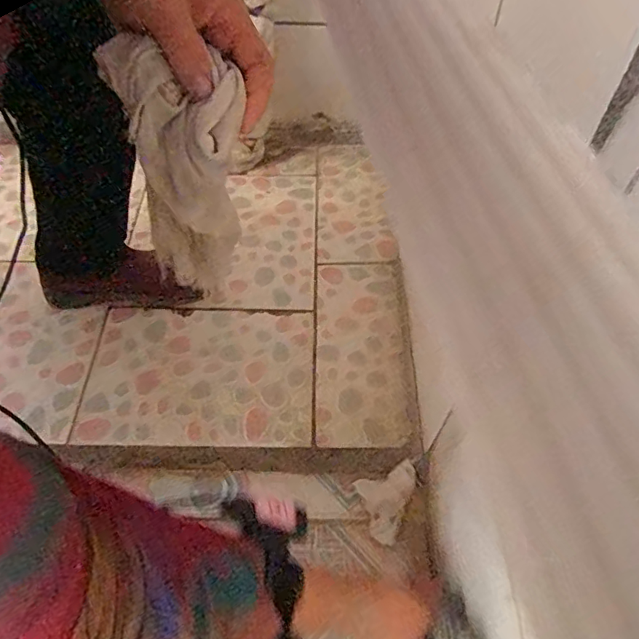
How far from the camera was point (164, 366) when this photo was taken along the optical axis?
694mm

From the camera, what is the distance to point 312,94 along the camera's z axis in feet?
3.091

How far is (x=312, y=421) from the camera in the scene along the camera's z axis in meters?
0.639

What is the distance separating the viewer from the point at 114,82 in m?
0.304

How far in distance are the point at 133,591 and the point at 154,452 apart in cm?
33.8

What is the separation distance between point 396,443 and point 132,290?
42.3cm

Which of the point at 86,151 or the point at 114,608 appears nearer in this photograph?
the point at 114,608

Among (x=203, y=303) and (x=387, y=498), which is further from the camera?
(x=203, y=303)

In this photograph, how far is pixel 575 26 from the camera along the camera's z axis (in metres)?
0.432

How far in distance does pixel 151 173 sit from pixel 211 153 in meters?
0.059

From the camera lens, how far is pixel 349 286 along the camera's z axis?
767 millimetres

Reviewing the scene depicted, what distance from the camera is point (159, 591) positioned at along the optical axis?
301 millimetres

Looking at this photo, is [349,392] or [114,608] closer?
[114,608]

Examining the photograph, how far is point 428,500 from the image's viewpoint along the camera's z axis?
1.839 feet

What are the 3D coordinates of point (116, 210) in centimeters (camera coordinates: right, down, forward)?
(-28.6, -15.4, 72.0)

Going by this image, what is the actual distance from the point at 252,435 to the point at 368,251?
347 mm

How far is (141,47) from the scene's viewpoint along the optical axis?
11.38 inches

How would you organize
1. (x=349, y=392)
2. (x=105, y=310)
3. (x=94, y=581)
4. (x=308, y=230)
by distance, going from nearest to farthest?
(x=94, y=581) < (x=349, y=392) < (x=105, y=310) < (x=308, y=230)

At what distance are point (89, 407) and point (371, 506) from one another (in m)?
0.374

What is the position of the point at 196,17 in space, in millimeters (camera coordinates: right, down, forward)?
(-73, -178, 301)

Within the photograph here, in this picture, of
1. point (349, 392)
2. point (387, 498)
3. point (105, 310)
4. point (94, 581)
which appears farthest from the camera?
point (105, 310)

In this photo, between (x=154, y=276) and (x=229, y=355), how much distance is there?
0.160m

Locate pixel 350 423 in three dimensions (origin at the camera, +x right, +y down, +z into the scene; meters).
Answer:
(0.039, 0.130, 0.637)
